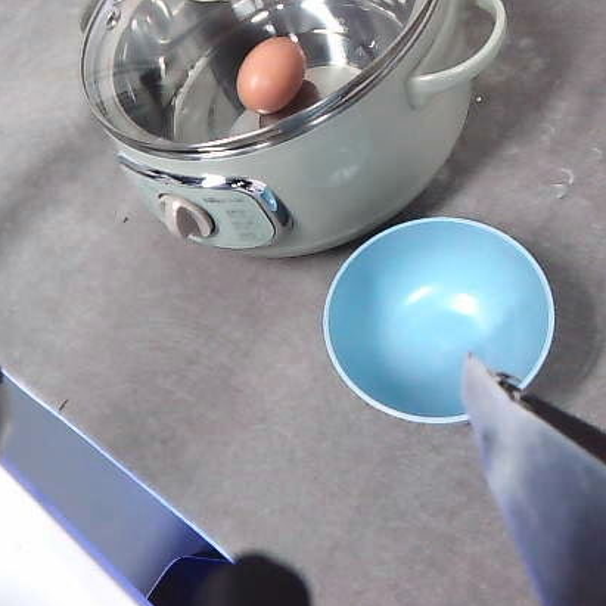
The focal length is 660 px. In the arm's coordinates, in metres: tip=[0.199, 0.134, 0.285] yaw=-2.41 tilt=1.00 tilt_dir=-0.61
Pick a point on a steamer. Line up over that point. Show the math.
Steamer: pixel (348, 171)
Where the gripper would land: (405, 585)
Error right in the picture ≈ 0.005 m (measured parallel to the ground, though from here the point appears left of the landing spot)
Error up in the picture ≈ 0.199 m
Picture right, in the arm's axes = (cos(yaw), sin(yaw)) = (cos(-2.41), sin(-2.41)) = (-0.744, -0.668)
Picture up, in the arm's axes = (-sin(yaw), cos(yaw)) = (0.668, -0.744)
Move = error right × picture right + error up × picture up = 0.005 × (-0.744, -0.668) + 0.199 × (0.668, -0.744) = (0.129, -0.151) m
Goal = tip + move = (0.199, 0.134) + (0.129, -0.151) = (0.328, -0.017) m
Distance to move = √(0.129² + (-0.151)²) = 0.199 m
Already lined up (within 0.02 m)? 0.199 ≥ 0.02, so no
